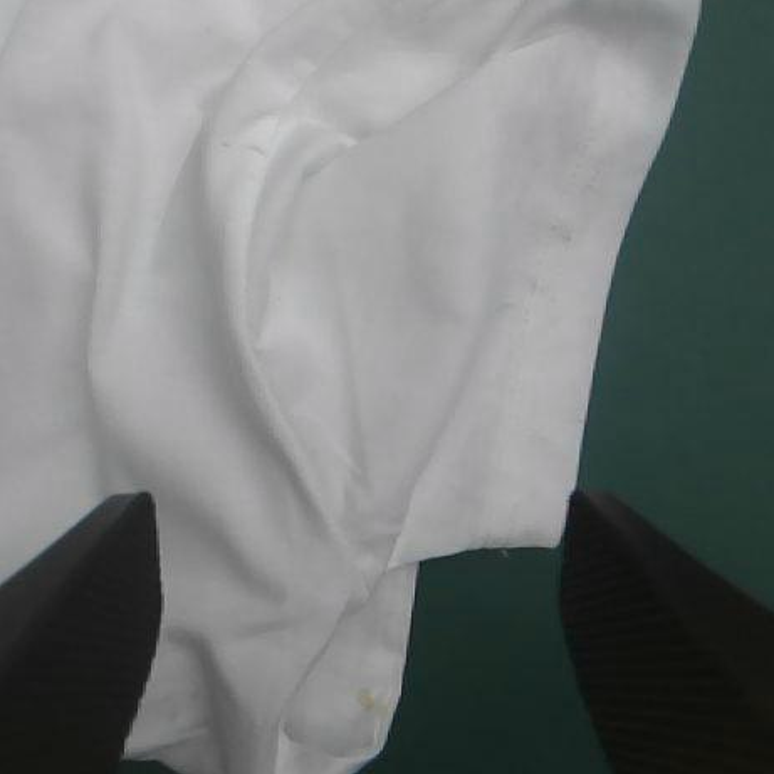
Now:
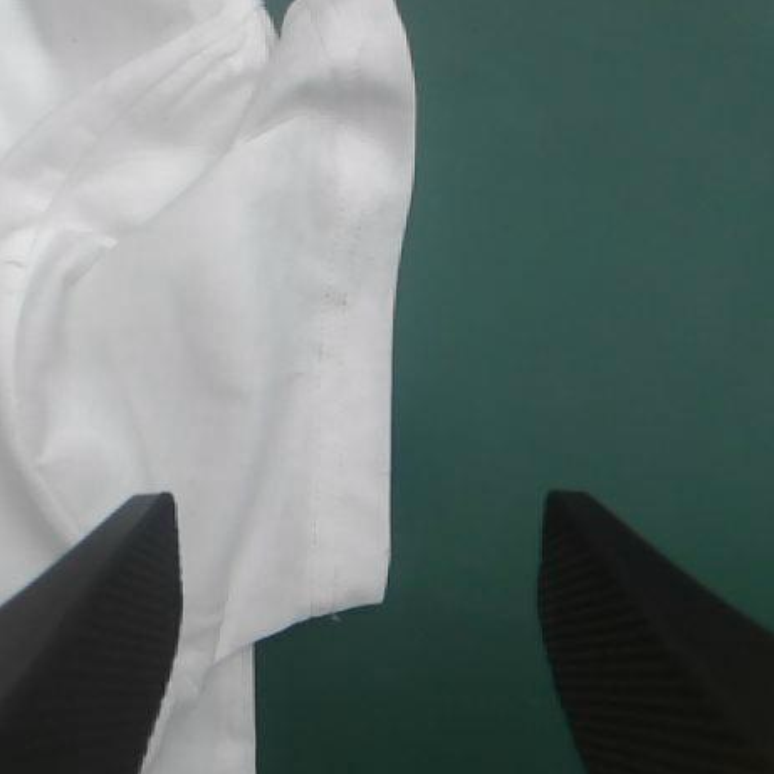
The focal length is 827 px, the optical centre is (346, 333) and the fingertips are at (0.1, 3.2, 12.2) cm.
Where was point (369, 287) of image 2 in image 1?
[598, 226]
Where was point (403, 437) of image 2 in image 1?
[603, 387]
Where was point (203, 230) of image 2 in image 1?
[445, 142]
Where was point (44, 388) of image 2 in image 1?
[269, 277]
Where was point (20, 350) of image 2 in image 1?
[254, 235]
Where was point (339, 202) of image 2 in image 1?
[588, 131]
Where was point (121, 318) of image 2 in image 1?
[349, 220]
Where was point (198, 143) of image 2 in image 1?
[454, 50]
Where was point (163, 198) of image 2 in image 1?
[409, 104]
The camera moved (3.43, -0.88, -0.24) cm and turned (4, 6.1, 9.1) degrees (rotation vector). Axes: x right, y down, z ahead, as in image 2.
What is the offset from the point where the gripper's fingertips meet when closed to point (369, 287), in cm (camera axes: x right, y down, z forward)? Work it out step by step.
Same point in image 1: (598, 226)
Lens distortion: small
Without the rotation = (598, 226) rotated by (-4, -6.1, -9.1) degrees = (488, 256)
Parallax in x = 488 - 369 = 119 px
Pixels from centre = 488 - 346 = 142 px
Depth = (focal length × move right - pixels from centre × move ahead) / parallax = (827 × 3.43 - 142 × (-0.24)) / 119 = (2836.61 - (-34.08)) / 119 = 2870.69 / 119 = 24.1 cm
Right of the camera = (x - centre x) × depth / focal length = (369 - 346) × 24.1 / 827 = 0.7 cm
Down from the camera = (y - centre y) × depth / focal length = (287 - 333) × 24.1 / 827 = -1.3 cm
Offset = (right, down, depth) - fingertips = (0.7, -1.3, 24.1) - (0.1, 3.2, 12.2) = (0.6, -4.5, 11.9) cm
Would closing now pinch that exact spot? no
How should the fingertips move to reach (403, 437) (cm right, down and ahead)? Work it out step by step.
Same point in image 1: (603, 387)
Lens distortion: small
Without the rotation = (603, 387) rotated by (-4, -6.1, -9.1) degrees = (520, 409)
Parallax in x = 520 - 403 = 117 px
Pixels from centre = 520 - 346 = 174 px
Depth = (focal length × move right - pixels from centre × move ahead) / parallax = (827 × 3.43 - 174 × (-0.24)) / 117 = (2836.61 - (-41.76)) / 117 = 2878.37 / 117 = 24.6 cm
Right of the camera = (x - centre x) × depth / focal length = (403 - 346) × 24.6 / 827 = 1.7 cm
Down from the camera = (y - centre y) × depth / focal length = (437 - 333) × 24.6 / 827 = 3.1 cm
Offset = (right, down, depth) - fingertips = (1.7, 3.1, 24.6) - (0.1, 3.2, 12.2) = (1.6, -0.1, 12.4) cm
Would closing now pinch that exact spot? no
